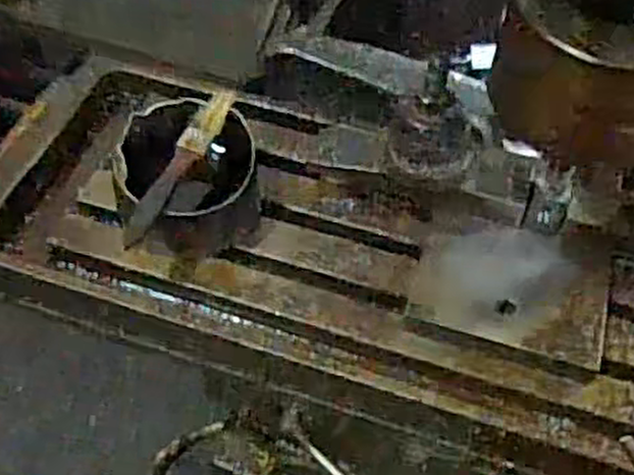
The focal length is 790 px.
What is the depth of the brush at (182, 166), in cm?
56.2
